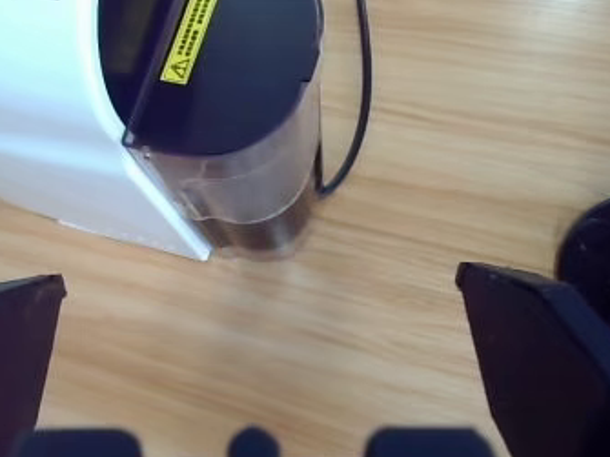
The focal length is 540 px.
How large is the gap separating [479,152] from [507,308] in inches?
12.30

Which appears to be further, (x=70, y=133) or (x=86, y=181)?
(x=86, y=181)

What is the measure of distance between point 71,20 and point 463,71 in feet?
0.992

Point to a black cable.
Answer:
[363,24]

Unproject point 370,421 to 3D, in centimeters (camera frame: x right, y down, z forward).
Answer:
(4.3, 12.4, 34.2)

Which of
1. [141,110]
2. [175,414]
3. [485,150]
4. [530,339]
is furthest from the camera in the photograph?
[485,150]

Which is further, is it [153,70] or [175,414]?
[175,414]

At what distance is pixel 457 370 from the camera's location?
0.350 m

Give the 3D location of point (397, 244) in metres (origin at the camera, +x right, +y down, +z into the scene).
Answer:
(0.063, 0.012, 0.381)

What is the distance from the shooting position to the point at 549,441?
3.50 inches

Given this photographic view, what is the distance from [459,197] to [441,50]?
116 millimetres

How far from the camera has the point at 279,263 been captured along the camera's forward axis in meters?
0.382

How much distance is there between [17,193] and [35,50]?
0.643 ft

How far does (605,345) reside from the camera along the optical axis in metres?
0.084

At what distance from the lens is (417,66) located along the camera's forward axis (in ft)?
1.400

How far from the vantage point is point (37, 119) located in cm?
23.3

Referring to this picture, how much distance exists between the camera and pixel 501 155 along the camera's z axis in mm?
399

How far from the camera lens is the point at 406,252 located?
37.9cm
